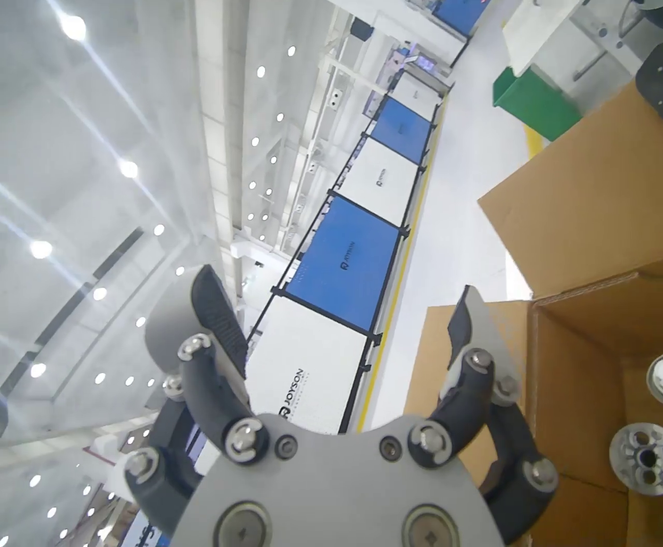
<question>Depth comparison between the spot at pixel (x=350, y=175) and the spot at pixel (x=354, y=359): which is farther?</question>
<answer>the spot at pixel (x=350, y=175)</answer>
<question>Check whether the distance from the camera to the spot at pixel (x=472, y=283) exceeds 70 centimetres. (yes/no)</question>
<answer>yes</answer>
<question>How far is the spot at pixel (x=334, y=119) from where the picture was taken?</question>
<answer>871 centimetres</answer>
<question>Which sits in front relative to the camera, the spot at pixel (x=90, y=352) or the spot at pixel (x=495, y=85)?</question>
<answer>the spot at pixel (x=495, y=85)</answer>
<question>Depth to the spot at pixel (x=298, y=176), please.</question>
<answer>1053 centimetres</answer>
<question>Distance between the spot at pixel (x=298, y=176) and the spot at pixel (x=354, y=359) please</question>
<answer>976 centimetres</answer>
